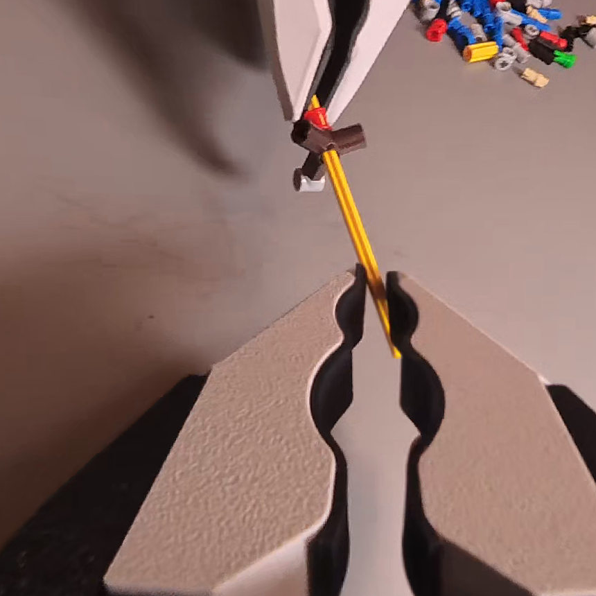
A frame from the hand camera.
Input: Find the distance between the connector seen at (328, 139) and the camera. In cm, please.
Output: 16 centimetres
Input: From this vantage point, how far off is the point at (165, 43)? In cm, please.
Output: 23 centimetres
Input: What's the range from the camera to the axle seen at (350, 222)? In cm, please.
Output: 15 centimetres
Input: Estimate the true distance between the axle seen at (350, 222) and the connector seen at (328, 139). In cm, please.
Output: 3 centimetres
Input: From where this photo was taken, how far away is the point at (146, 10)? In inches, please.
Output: 9 inches
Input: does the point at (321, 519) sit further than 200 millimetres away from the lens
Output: No
